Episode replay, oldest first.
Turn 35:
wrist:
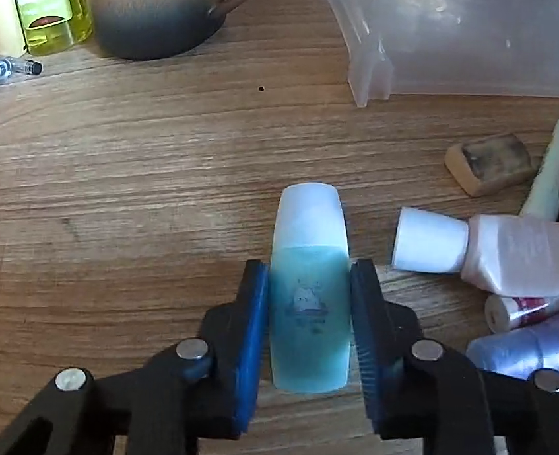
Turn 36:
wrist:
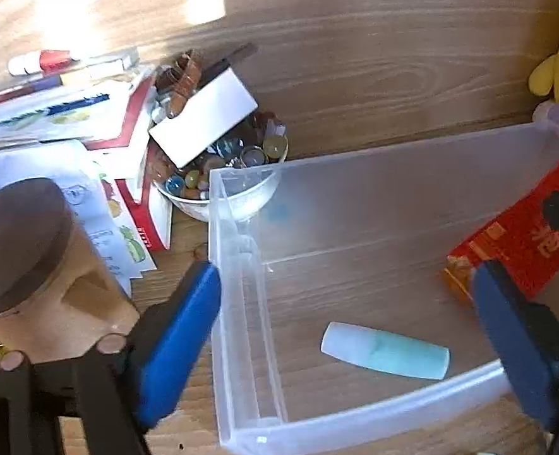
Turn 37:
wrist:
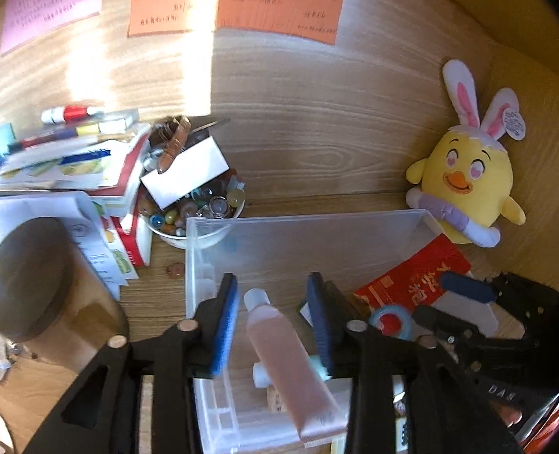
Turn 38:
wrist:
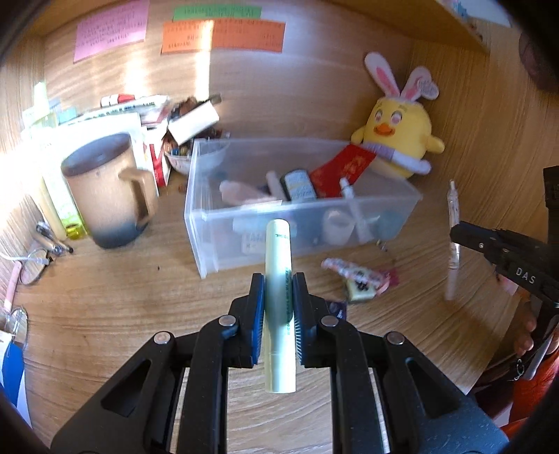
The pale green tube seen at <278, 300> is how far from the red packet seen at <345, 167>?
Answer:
247 mm.
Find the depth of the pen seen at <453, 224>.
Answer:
161 mm.
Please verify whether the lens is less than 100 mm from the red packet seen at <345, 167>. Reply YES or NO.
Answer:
NO.
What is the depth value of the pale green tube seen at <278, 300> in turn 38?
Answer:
108 mm.
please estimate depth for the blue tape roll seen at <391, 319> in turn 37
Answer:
187 mm.
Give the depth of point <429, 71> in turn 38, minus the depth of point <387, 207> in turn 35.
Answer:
137 mm.
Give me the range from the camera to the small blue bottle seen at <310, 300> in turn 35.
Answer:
113 mm.
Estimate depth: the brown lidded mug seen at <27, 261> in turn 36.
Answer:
152 mm.
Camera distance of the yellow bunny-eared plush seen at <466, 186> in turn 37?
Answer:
251 mm.
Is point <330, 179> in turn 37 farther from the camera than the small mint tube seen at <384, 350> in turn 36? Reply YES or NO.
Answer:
YES.
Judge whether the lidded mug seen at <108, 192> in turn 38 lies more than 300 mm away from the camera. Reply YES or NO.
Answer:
NO.
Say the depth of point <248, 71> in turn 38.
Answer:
300 mm.
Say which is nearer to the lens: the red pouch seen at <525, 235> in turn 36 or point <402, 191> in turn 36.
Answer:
The red pouch seen at <525, 235> in turn 36.
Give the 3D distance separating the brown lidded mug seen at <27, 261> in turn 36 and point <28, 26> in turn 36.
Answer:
219 mm.
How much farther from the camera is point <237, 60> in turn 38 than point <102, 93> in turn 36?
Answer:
74 mm.
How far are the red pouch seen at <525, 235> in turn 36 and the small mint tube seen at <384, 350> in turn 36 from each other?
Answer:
114 mm.
